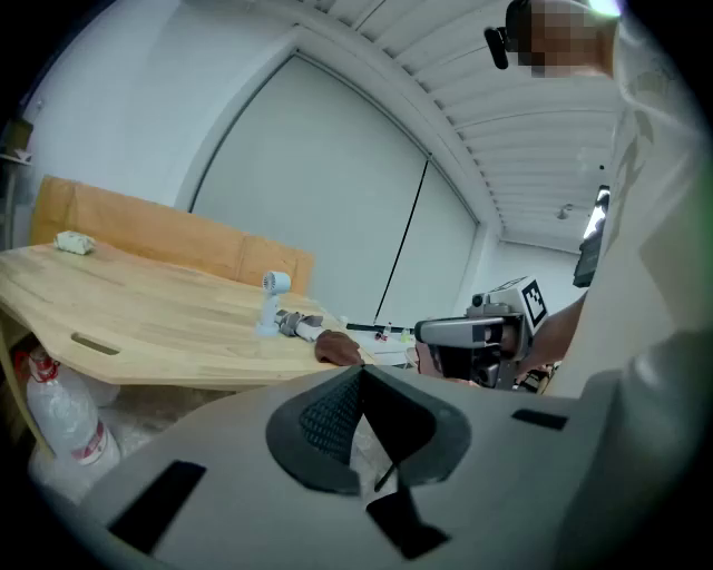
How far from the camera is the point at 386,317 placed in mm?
1808

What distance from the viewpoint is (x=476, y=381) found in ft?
0.615

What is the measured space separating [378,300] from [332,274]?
0.582 m

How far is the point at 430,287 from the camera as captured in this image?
2.135 metres

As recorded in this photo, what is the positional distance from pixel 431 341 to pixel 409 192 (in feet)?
5.926

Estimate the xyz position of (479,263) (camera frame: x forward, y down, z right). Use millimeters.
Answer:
(2529, -367, 2104)

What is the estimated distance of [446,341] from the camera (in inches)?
6.52

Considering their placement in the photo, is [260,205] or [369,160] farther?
[369,160]

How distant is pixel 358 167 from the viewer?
1235 mm

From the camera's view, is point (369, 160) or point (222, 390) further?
point (369, 160)

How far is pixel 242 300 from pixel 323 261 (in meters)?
0.767

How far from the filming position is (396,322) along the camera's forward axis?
6.274 ft

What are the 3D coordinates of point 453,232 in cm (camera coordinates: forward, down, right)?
(219.3, -76.3, 139.5)

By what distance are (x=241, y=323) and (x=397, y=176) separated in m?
1.723

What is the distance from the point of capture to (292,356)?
375 millimetres

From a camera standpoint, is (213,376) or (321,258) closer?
(213,376)

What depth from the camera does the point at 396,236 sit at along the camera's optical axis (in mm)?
1620
